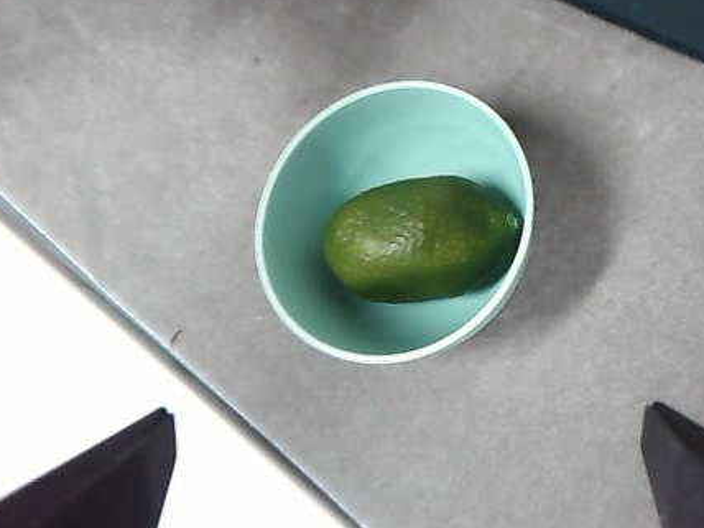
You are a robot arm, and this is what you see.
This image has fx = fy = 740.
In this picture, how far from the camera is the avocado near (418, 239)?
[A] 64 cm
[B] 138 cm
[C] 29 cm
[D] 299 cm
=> [C]
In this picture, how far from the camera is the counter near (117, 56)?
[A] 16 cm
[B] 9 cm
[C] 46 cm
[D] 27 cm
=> [C]
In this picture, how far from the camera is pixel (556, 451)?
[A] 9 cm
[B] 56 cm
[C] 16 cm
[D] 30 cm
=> [D]
